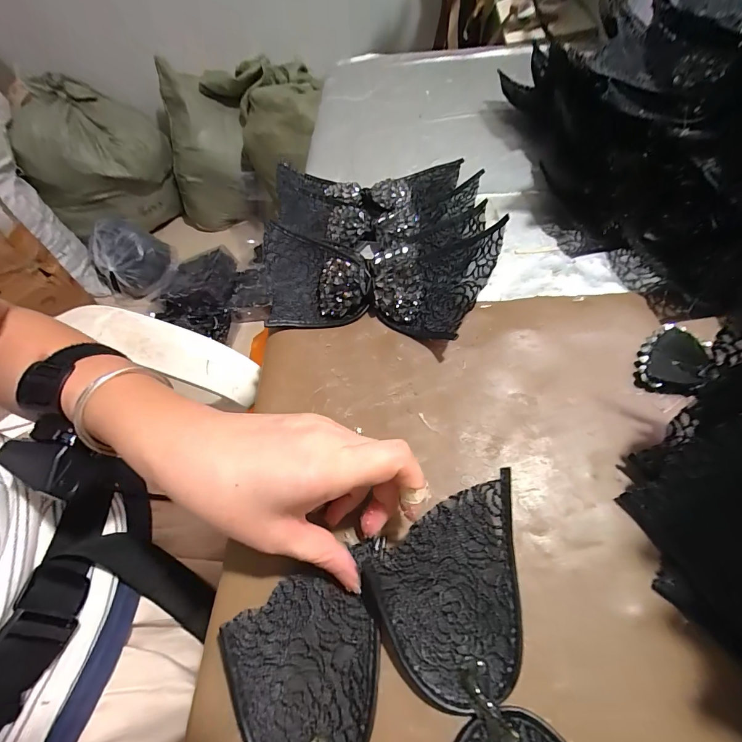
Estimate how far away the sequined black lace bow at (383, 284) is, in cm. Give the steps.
Endpoints: (265, 266), (498, 258)
True size ≈ 20.0 cm
Apparent size = sqrt((498 - 265)^2 + (266 - 258)^2) = 233 px
Focal length ≈ 370 px
Depth = focal length * true size / apparent size = 370 * 20.0 / 233 = 31.8 cm
